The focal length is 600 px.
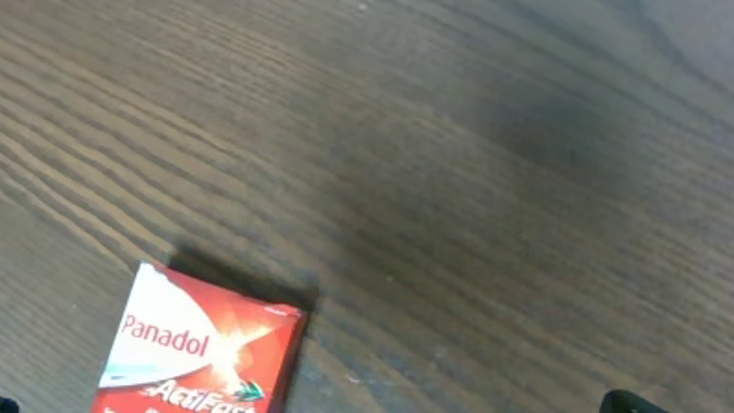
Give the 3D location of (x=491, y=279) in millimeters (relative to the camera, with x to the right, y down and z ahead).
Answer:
(55, 33, 279)

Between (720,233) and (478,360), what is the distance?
127 millimetres

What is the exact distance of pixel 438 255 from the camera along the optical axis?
0.926 feet

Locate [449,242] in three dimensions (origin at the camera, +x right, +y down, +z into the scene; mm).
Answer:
(37, 17, 284)

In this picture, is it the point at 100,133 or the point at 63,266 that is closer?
the point at 63,266

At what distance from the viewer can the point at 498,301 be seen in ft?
0.91

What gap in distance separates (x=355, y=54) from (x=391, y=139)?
0.05 meters

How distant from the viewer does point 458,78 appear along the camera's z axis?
314 millimetres

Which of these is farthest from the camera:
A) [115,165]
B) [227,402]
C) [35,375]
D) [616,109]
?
[616,109]

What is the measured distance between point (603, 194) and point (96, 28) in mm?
276

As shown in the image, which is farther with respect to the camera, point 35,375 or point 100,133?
point 100,133

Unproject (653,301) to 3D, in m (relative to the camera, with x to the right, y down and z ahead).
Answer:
(0.125, 0.042, 0.280)

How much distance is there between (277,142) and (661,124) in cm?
18.7

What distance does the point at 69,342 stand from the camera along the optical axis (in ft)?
0.85

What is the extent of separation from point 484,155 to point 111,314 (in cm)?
19.3

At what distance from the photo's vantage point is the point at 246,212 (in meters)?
0.28

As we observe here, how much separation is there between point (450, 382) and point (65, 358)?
0.569ft

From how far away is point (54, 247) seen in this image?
0.27 m

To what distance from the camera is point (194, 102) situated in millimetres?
303

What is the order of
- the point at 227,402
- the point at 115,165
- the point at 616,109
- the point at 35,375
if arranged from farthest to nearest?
1. the point at 616,109
2. the point at 115,165
3. the point at 35,375
4. the point at 227,402

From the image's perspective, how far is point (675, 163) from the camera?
0.30 meters

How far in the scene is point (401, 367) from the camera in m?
0.26
